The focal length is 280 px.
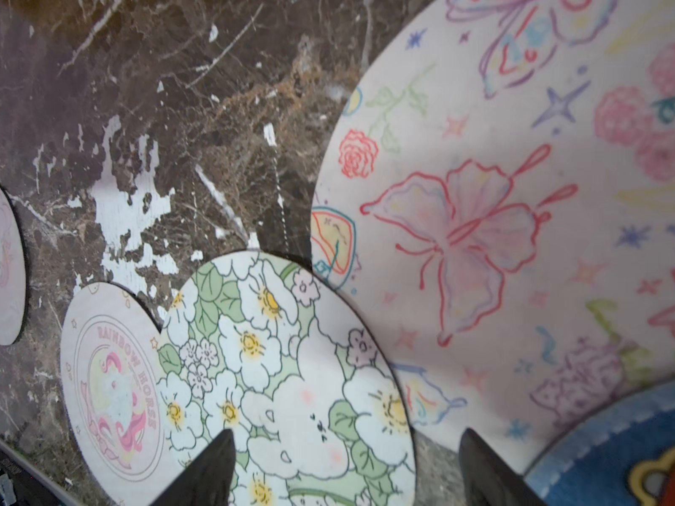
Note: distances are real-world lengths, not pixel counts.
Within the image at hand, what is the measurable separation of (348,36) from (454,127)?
63 millimetres

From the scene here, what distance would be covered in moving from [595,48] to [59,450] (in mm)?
492

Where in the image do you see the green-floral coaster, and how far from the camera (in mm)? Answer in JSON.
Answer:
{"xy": [284, 372], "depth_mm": 155}

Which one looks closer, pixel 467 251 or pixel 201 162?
pixel 467 251

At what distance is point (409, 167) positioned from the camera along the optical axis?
0.117 metres

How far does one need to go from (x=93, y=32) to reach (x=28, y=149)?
5.59 inches

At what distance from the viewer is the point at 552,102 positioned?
3.71 inches

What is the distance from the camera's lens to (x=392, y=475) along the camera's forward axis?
12.9 centimetres

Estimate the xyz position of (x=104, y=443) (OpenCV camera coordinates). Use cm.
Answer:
(-20.2, 15.4, 25.0)

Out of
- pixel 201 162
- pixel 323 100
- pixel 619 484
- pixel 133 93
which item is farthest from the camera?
pixel 133 93

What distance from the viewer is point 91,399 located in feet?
0.834

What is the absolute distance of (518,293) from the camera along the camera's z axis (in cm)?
10.3

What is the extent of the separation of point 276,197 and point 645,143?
0.143m

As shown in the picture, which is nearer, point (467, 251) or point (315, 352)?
point (467, 251)

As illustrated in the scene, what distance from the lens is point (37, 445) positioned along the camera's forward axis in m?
0.321

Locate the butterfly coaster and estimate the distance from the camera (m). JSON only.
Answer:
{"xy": [490, 227], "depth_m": 0.105}

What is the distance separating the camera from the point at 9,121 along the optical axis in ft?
0.951

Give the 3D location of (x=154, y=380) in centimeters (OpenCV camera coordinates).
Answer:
(-13.4, 8.7, 21.1)

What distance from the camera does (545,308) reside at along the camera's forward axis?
3.93 inches
